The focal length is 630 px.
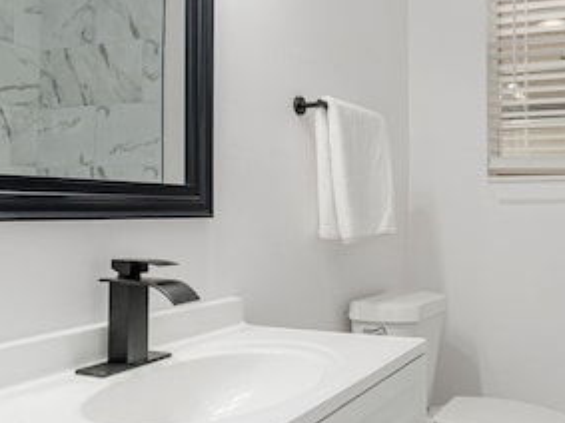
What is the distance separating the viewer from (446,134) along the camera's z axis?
7.80 ft

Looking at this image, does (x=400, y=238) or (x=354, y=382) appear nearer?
(x=354, y=382)

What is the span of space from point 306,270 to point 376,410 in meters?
0.77

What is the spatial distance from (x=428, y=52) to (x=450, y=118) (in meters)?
0.28

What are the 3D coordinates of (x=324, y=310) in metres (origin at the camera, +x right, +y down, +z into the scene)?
(0.13, 0.29, 1.89)

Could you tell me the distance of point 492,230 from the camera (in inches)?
90.0

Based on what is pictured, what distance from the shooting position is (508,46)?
2.28 metres

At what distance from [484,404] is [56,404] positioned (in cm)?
140

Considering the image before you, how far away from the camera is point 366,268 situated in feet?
7.02

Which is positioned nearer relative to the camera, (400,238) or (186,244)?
(186,244)

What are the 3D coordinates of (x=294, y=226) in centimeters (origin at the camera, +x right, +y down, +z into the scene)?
(4, 4, 175)

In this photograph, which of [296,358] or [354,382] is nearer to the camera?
[354,382]

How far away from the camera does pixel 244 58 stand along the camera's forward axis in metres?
1.57

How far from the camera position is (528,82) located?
2.24 metres

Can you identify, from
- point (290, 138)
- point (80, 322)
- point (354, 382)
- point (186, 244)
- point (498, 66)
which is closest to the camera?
point (354, 382)

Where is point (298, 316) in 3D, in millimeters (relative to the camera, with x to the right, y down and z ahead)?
(53, 287, 1766)

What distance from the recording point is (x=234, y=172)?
153 centimetres

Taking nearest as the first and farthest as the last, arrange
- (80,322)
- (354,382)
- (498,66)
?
(354,382), (80,322), (498,66)

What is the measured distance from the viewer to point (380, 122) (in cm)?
192

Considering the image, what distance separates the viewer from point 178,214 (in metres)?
1.35

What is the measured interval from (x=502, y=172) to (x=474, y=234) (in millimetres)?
259

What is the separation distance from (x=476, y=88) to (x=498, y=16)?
11.4 inches

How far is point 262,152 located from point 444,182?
102cm
